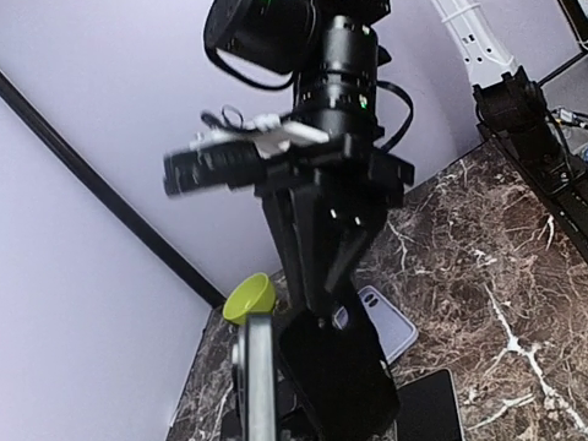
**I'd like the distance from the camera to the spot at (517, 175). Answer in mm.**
about 573 millimetres

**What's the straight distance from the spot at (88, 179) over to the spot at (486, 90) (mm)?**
about 817 millimetres

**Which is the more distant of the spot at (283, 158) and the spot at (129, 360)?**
the spot at (129, 360)

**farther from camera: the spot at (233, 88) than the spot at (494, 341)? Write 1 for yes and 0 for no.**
1

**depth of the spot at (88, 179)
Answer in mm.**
about 875 millimetres

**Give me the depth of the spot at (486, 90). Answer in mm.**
about 497 millimetres

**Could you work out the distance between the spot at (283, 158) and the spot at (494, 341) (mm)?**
about 313 millimetres

